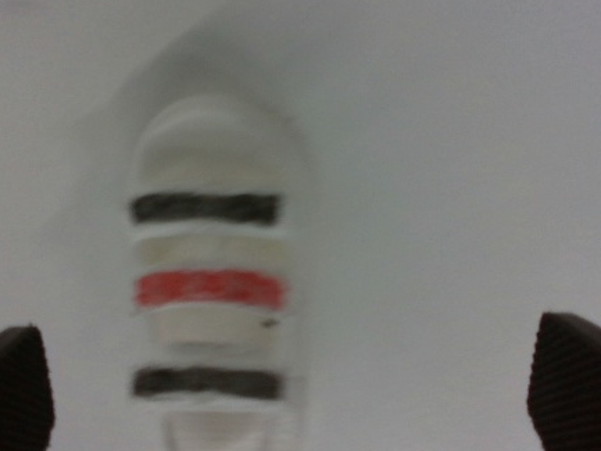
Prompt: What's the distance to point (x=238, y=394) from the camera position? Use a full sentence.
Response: The camera is separated from point (x=238, y=394) by 16.1 centimeters.

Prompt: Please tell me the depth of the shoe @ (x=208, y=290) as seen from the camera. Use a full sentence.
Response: The shoe @ (x=208, y=290) lies at roughly 16.2 centimeters from the camera.

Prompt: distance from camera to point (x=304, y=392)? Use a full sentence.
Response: From the viewpoint of this photo, point (x=304, y=392) is 21.8 centimeters away.

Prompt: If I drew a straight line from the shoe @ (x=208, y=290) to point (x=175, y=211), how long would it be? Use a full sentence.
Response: The real-world distance between the shoe @ (x=208, y=290) and point (x=175, y=211) is approximately 2.3 centimeters.

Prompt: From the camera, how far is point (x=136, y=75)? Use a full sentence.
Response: Measured from the camera, point (x=136, y=75) is 19.2 centimeters away.

